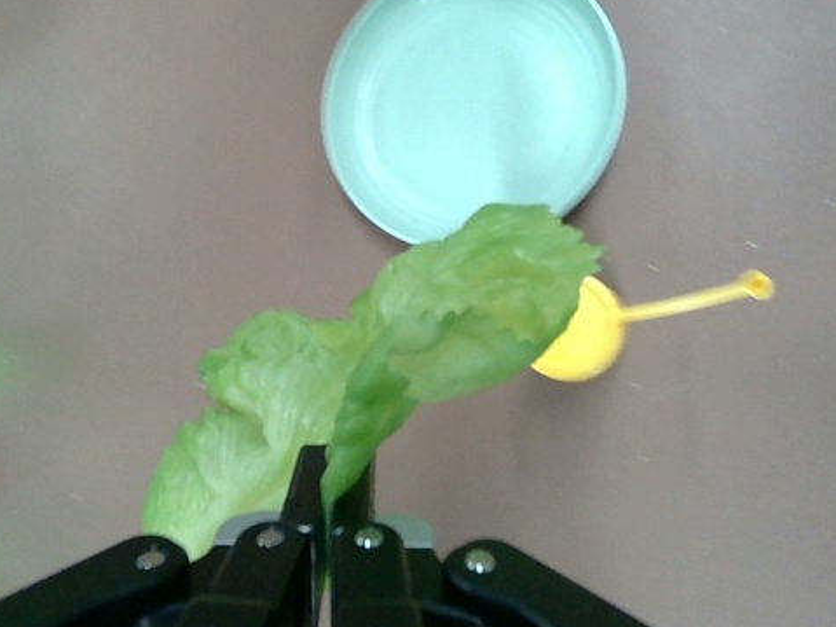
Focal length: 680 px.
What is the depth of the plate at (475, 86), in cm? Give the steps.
True size: about 20.1 cm
Opposite edges: (321, 121), (622, 60)
Size in pixels = sqrt((622 - 321)^2 + (121 - 60)^2) = 307 px
Distance = focal length * true size / size in pixels = 680 * 20.1 / 307 = 44.5 cm
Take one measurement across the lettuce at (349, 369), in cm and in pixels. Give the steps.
True size: about 13.8 cm
Opposite edges: (145, 511), (560, 224)
Size in pixels = sqrt((560 - 145)^2 + (511 - 224)^2) = 505 px
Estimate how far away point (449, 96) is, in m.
0.463
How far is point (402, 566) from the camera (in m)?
0.110
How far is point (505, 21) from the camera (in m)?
0.451
